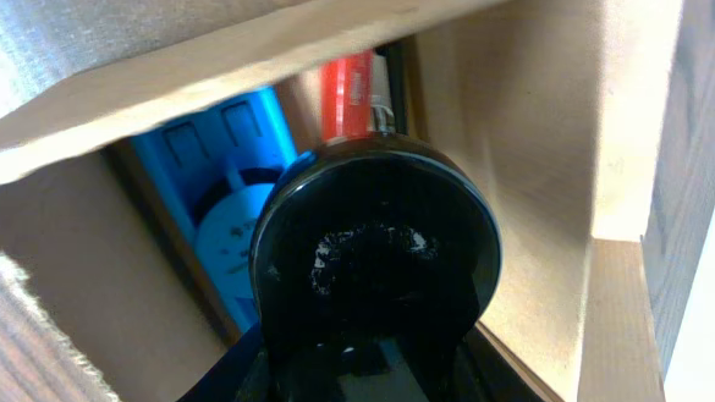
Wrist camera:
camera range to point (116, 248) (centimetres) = 11.4
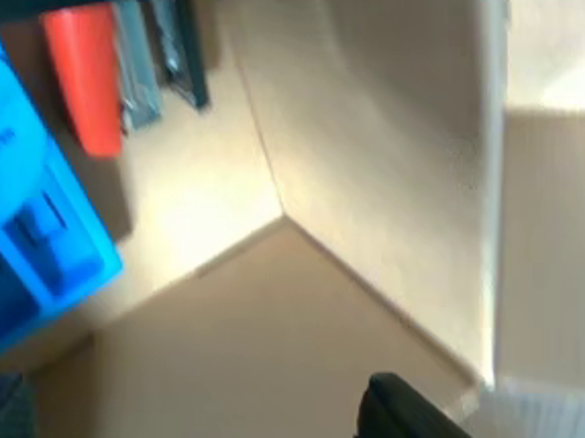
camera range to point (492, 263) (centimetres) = 17.2
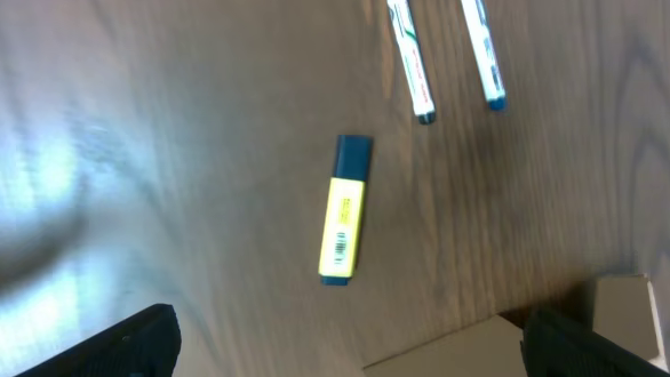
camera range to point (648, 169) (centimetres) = 35.0
